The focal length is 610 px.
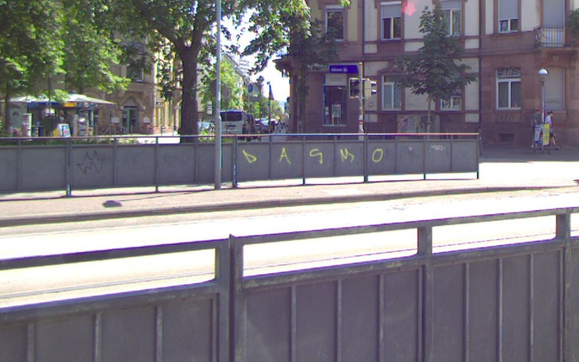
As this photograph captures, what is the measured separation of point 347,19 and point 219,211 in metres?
25.9

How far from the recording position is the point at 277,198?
1036cm

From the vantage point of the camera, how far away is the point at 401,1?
32160mm

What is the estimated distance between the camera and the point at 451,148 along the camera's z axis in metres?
13.7

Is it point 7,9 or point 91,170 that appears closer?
point 91,170

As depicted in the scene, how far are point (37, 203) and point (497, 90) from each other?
2889cm

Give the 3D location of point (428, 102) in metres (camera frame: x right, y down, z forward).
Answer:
(7.42, -4.01, 31.95)

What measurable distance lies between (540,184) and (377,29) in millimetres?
22071

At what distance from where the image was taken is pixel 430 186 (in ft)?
37.7

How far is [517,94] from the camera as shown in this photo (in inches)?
1138

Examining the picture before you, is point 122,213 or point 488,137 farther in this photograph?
point 488,137

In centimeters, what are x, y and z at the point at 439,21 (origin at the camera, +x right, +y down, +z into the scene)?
(696, -710, 2748)

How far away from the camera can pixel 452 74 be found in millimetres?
27251

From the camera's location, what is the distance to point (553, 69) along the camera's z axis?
28513mm

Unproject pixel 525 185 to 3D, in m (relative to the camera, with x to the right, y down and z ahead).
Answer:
(4.86, 0.11, 12.22)

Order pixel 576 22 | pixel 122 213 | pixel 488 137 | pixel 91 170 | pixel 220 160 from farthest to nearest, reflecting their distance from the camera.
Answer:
pixel 488 137, pixel 576 22, pixel 220 160, pixel 91 170, pixel 122 213

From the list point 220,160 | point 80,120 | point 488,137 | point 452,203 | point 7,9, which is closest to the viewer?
point 452,203

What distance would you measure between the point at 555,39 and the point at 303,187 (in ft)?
72.7

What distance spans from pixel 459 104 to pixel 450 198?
71.0 feet

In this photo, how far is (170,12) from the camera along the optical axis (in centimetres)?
2079

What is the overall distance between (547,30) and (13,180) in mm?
25464

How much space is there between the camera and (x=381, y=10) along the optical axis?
108 feet

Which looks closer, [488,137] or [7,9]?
[7,9]
